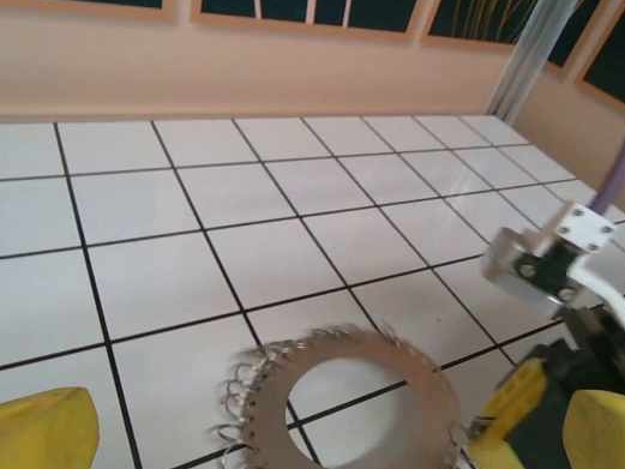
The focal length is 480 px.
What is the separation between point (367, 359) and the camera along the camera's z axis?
367 millimetres

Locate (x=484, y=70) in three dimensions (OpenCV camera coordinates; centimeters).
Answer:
(30.2, -28.9, 82.6)

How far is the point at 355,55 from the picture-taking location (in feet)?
2.244

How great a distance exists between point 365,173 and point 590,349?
15.54 inches

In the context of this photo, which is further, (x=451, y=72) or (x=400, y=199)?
(x=451, y=72)

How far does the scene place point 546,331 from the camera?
438mm

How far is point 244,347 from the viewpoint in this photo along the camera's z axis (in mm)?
351

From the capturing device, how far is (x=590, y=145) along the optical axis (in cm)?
76.3

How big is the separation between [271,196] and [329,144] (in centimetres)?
15.2

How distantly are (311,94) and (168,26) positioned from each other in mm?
221

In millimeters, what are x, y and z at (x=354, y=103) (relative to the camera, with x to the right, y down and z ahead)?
(66, -203, 738)

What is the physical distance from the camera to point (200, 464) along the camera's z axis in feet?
0.918

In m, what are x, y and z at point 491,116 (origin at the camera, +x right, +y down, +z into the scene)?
(0.318, -0.209, 0.834)

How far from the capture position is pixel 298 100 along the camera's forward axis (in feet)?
2.255

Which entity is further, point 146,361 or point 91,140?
point 91,140

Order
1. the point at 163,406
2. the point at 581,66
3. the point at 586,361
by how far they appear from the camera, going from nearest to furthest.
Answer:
the point at 586,361 < the point at 163,406 < the point at 581,66

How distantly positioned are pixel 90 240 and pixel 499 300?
0.376 m

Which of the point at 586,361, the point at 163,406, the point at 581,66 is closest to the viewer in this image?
the point at 586,361

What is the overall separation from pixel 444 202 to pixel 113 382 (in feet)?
1.368

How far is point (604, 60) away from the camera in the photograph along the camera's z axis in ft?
2.403

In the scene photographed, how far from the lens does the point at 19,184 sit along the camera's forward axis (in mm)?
427

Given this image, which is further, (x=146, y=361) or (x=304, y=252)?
(x=304, y=252)

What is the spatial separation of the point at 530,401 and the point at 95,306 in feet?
0.960
